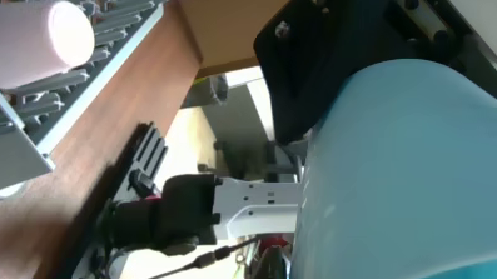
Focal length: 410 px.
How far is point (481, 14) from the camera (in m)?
0.170
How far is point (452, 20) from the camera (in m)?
0.174
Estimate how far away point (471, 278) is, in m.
0.101
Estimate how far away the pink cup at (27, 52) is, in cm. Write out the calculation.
Physical span ≈ 6.9 cm
Edge pixels: (20, 1), (31, 82)
Span in the image = √((31 - 20)² + (82 - 1)²) = 82 px
Depth = focal length × physical span / span in the image = 410 × 6.9 / 82 = 34.5 cm
